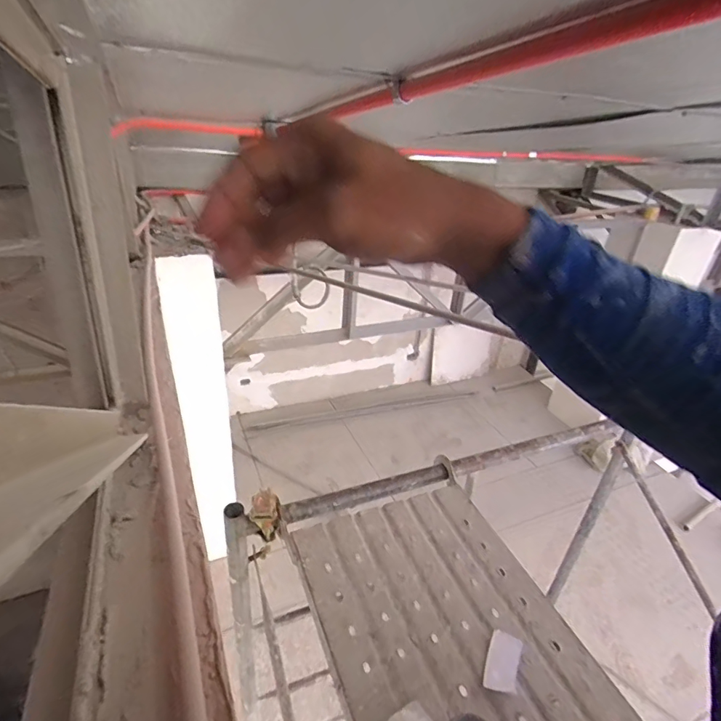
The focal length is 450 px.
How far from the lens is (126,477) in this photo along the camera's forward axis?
2.297 feet

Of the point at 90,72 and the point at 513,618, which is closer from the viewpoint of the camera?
the point at 90,72

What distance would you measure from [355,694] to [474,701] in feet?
0.58

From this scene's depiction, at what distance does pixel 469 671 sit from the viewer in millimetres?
705

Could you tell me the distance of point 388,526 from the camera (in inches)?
36.73

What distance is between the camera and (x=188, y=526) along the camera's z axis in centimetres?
62.2

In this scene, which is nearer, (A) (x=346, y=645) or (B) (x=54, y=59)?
(B) (x=54, y=59)

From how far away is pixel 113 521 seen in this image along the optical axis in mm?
603

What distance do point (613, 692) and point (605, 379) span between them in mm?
699

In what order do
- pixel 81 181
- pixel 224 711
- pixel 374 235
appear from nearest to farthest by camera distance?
1. pixel 374 235
2. pixel 224 711
3. pixel 81 181

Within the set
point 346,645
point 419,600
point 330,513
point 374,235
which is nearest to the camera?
point 374,235

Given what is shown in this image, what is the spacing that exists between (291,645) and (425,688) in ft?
6.67

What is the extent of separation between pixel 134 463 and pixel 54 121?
507 mm

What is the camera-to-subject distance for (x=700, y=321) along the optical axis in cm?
24.5

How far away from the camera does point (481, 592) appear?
2.714ft

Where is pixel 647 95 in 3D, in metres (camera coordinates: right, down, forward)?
(0.606, -0.560, 0.950)

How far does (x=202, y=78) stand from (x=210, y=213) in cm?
112.7

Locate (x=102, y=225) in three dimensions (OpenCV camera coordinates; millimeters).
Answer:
(-404, -211, 704)

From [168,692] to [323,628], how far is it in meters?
0.37

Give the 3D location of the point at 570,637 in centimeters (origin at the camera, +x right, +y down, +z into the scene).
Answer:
(35.6, 47.1, 76.4)

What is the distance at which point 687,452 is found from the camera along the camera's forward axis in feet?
0.90

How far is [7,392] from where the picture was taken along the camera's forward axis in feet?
5.11

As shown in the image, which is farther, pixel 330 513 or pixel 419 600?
pixel 330 513
